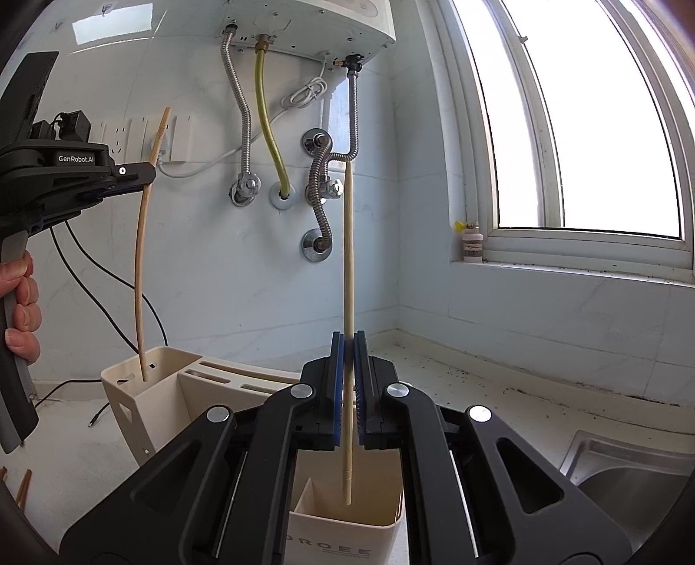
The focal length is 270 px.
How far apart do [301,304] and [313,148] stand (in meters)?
0.303

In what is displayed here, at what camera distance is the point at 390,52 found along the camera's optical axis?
555 mm

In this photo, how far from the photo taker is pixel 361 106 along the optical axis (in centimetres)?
53.6

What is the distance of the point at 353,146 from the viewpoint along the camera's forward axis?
0.465 meters

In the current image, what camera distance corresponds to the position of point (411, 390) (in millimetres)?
78

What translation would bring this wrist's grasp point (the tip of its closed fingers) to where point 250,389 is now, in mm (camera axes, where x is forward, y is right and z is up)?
(17, -59, -34)

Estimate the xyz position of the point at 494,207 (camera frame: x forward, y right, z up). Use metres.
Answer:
(0.488, 0.315, 0.142)

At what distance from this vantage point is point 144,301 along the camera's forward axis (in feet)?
1.149

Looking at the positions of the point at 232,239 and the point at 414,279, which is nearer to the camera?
the point at 232,239

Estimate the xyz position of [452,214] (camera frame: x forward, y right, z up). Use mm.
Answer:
(504, 218, 122)

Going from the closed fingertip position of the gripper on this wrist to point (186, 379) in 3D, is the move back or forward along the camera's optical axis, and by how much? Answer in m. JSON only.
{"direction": "forward", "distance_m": 0.019}

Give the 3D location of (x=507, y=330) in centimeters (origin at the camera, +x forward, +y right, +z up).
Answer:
(40.8, 28.9, -10.0)

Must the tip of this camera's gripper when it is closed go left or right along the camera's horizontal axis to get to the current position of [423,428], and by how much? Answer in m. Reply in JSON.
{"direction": "right", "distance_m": 0.020}

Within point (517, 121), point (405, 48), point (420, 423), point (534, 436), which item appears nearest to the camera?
point (420, 423)

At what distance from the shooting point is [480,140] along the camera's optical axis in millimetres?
480

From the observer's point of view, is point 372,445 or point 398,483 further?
point 398,483

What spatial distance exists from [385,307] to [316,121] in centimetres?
44.5

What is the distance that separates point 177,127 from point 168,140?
2.9cm

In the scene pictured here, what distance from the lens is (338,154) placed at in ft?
1.503

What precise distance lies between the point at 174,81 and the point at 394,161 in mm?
523

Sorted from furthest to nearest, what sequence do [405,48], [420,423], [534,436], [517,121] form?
1. [405,48]
2. [517,121]
3. [534,436]
4. [420,423]

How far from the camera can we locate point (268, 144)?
397 mm

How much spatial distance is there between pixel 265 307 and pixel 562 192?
0.632 metres

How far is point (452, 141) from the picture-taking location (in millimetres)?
495

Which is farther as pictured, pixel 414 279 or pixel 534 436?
pixel 414 279

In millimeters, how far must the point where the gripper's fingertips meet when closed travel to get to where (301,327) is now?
400

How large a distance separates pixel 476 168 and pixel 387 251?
283mm
